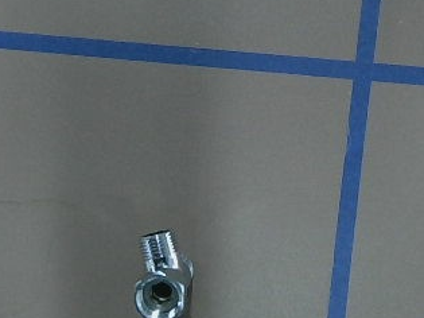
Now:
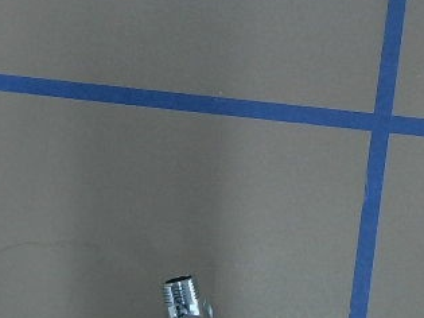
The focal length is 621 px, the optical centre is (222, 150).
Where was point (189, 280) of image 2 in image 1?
[166, 234]
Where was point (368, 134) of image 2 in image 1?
[349, 82]
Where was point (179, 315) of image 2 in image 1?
[157, 268]
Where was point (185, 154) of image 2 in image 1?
[162, 107]
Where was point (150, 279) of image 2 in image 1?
[129, 236]
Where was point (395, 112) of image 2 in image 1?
[376, 60]
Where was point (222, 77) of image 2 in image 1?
[199, 27]
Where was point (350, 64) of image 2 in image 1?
[330, 10]
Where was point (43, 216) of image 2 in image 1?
[19, 173]
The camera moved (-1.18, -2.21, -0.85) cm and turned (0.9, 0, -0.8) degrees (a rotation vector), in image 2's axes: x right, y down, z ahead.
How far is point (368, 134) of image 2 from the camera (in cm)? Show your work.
In image 1: (349, 82)
Lens distortion: small
With the camera's turn undone = (349, 82) rotated by (-0.9, 0, 0.8) degrees = (350, 94)
Disparity in y = 94 - 134 = -40 px
Pixels from centre = 94 - 150 = -56 px
Depth = (focal length * move down - pixels from centre * move ahead) / disparity = (621 * (-2.21) - (-56) * (-0.85)) / (-40) = (-1372.41 - 47.6) / (-40) = -1420.01 / (-40) = 35.5 cm
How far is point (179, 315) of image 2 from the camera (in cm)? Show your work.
In image 1: (157, 268)
Lens distortion: small
With the camera's turn undone = (157, 268) rotated by (-0.9, 0, 0.8) degrees = (155, 277)
Disparity in y = 277 - 315 = -38 px
Pixels from centre = 277 - 150 = 127 px
Depth = (focal length * move down - pixels from centre * move ahead) / disparity = (621 * (-2.21) - 127 * (-0.85)) / (-38) = (-1372.41 - (-107.95)) / (-38) = -1264.46 / (-38) = 33.3 cm
